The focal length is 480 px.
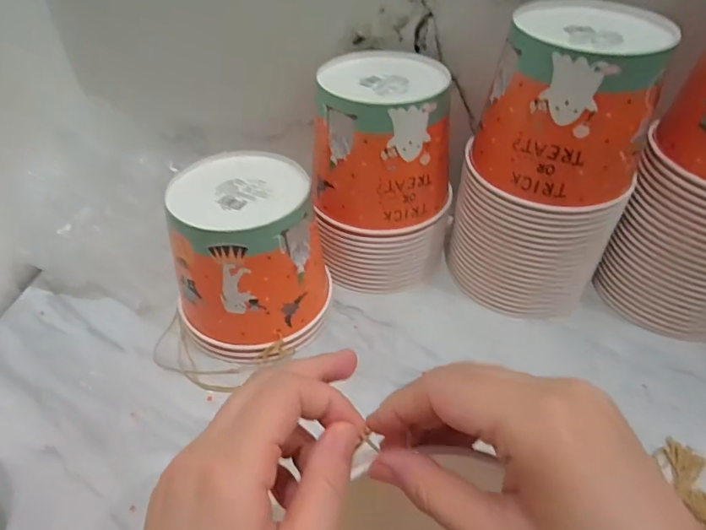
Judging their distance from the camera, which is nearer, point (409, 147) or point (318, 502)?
point (318, 502)

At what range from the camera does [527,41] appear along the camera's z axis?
384 mm

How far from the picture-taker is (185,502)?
0.17 m

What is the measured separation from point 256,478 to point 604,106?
376 mm

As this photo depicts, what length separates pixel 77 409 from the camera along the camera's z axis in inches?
17.51

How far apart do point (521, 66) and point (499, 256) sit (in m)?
0.19

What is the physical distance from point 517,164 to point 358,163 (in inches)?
5.72

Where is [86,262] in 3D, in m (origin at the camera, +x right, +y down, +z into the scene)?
(-0.290, -0.003, 0.522)

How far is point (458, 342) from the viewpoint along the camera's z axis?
52.9 cm

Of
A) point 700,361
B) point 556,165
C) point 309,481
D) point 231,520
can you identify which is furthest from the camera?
point 700,361

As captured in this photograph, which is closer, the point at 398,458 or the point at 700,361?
the point at 398,458

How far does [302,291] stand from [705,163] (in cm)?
37.2

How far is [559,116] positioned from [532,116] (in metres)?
0.02

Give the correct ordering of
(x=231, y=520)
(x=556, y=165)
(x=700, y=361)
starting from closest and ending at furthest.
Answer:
(x=231, y=520), (x=556, y=165), (x=700, y=361)

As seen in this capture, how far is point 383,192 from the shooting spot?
47.2 cm

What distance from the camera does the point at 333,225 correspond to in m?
0.52

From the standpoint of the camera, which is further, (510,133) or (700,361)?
(700,361)

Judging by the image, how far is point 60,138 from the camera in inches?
23.62

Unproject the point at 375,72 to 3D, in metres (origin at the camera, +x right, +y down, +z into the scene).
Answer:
(0.023, -0.196, 0.488)

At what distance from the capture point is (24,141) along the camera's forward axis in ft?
1.83

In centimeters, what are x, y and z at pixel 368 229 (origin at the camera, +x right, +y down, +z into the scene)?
(1.6, -3.7, 50.1)

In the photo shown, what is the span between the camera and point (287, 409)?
19.6cm
